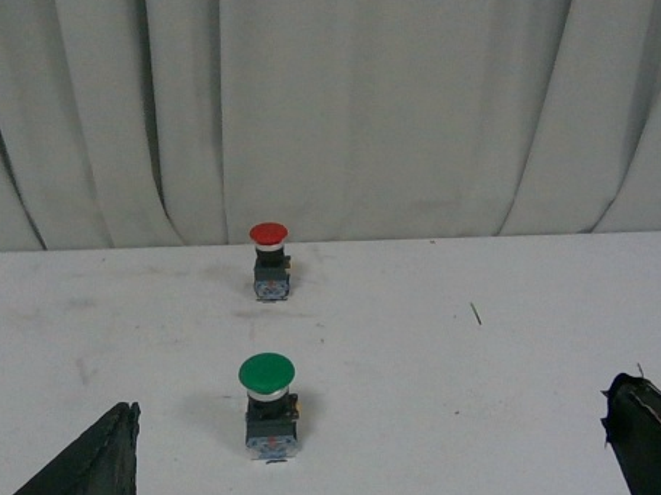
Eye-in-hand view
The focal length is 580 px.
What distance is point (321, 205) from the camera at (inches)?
It's about 26.9 in away.
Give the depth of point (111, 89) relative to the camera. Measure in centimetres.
It's roughly 58.7 cm from the lens.
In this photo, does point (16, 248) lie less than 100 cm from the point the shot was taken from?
yes
